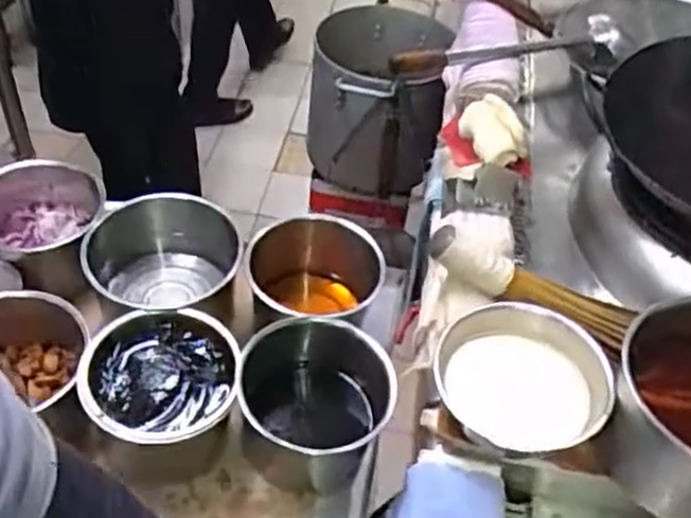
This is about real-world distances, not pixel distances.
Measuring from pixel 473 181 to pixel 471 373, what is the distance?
13.97 inches

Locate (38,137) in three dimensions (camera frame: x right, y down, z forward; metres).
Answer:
(-0.817, -0.325, 1.985)

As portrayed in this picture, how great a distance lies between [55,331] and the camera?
2.917 feet

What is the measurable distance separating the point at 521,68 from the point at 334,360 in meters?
0.760

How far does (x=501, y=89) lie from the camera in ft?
3.940

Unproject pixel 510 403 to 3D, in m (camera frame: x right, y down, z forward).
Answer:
(0.163, 0.143, 0.755)

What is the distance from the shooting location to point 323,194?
1.828m

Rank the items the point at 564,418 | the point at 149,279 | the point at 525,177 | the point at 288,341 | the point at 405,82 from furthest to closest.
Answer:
the point at 405,82, the point at 525,177, the point at 149,279, the point at 288,341, the point at 564,418

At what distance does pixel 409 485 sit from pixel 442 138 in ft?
1.911

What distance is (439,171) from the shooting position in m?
1.105

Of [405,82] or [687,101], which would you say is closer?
[687,101]

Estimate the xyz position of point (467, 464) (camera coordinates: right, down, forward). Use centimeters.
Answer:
(12.4, 20.9, 77.2)

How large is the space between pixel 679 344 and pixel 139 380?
1.798 ft

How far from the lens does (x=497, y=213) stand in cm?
103.5

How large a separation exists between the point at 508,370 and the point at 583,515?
0.196 m

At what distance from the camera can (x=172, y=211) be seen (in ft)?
3.085

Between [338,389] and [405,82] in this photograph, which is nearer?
[338,389]

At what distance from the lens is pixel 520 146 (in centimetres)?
107.3

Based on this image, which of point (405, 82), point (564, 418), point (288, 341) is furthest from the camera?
point (405, 82)

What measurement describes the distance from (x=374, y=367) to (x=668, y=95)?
68.1cm

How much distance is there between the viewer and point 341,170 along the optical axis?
5.729ft

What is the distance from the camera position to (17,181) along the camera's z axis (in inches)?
37.90

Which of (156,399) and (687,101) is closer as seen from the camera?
(156,399)
